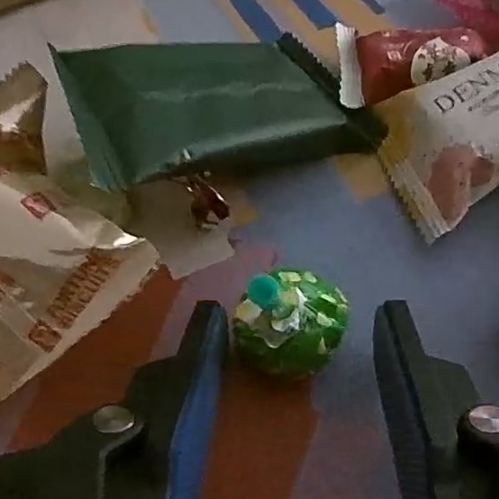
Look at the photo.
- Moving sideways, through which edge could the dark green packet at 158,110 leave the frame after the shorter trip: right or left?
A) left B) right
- A
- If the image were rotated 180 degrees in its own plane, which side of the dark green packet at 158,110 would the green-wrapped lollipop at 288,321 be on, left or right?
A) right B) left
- B
